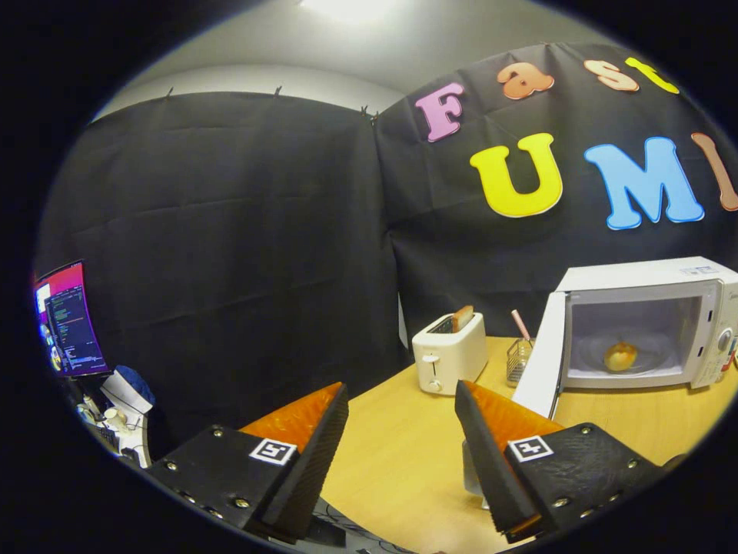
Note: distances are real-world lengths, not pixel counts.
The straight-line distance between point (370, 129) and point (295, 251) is 797 millimetres.
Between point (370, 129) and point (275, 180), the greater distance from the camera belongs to point (370, 129).
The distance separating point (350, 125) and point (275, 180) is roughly 520 millimetres.
